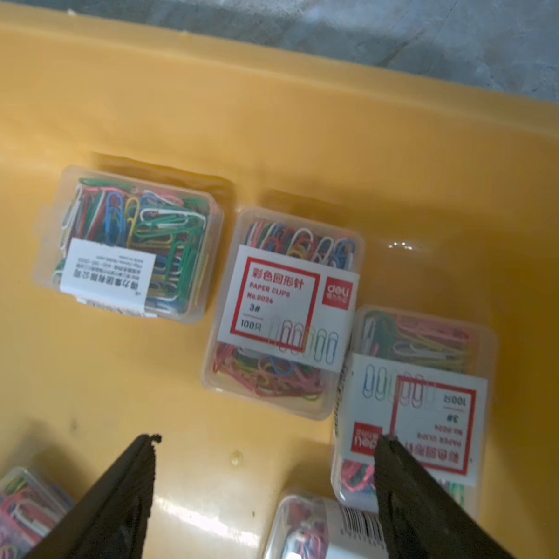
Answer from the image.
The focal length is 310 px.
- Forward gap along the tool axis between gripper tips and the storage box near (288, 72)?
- 2.8 cm
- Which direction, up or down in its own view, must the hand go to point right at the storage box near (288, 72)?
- up
